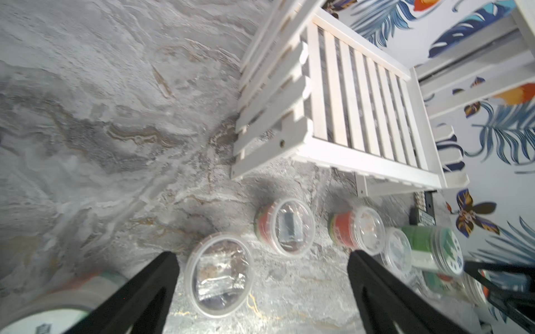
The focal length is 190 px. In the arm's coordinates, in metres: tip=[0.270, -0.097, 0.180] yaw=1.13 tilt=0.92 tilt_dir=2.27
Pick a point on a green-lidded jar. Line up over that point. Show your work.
Green-lidded jar: at (435, 247)
Going straight down, the gripper lands at: (209, 245)
Gap right in the picture: about 0.423 m
Gap up in the picture: about -0.020 m
Picture right, in the arm's axes = (cos(yaw), sin(yaw)) = (cos(1.13), sin(1.13)) = (0.427, 0.904)
Picture up, in the arm's axes = (-sin(yaw), cos(yaw)) = (-0.904, 0.427)
Move = gap right * picture right + gap up * picture up = 0.423 * (0.427, 0.904) + (-0.020) * (-0.904, 0.427) = (0.199, 0.374) m
New position = tip + move = (0.270, -0.097) + (0.199, 0.374) = (0.469, 0.277) m
Distance to move = sqrt(0.199^2 + 0.374^2) = 0.424 m
Lined up already (within 0.02 m)? 0.424 >= 0.02, so no
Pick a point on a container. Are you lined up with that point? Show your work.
Container: at (285, 223)
Going straight down, the gripper lands at: (209, 245)
Gap right in the picture: about 0.091 m
Gap up in the picture: about 0.020 m
Picture right, in the arm's axes = (cos(yaw), sin(yaw)) = (cos(1.13), sin(1.13)) = (0.427, 0.904)
Picture up, in the arm's axes = (-sin(yaw), cos(yaw)) = (-0.904, 0.427)
Move = gap right * picture right + gap up * picture up = 0.091 * (0.427, 0.904) + 0.020 * (-0.904, 0.427) = (0.021, 0.091) m
New position = tip + move = (0.270, -0.097) + (0.021, 0.091) = (0.291, -0.006) m
Distance to move = sqrt(0.021^2 + 0.091^2) = 0.093 m
Lined up (within 0.02 m)? 0.093 >= 0.02, so no
